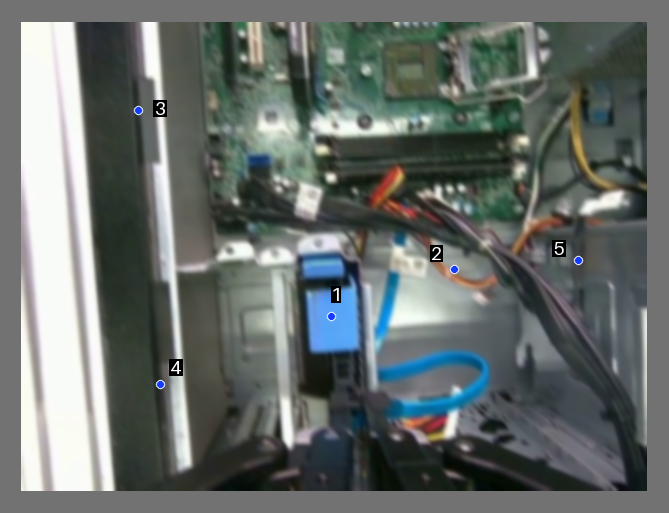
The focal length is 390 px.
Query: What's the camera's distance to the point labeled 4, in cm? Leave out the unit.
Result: 14.5
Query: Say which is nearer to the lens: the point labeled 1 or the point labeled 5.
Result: point labeled 1
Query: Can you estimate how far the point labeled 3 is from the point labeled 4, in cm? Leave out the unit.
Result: 10.2
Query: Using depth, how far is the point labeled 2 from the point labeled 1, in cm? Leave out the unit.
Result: 18.2
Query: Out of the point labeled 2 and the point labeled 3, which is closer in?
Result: point labeled 3
